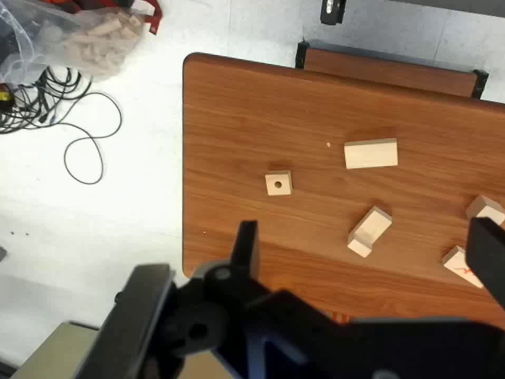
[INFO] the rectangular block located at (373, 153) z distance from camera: 44.0cm.
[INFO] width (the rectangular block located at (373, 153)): 3.2cm.
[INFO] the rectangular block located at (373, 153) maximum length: 5.9cm.
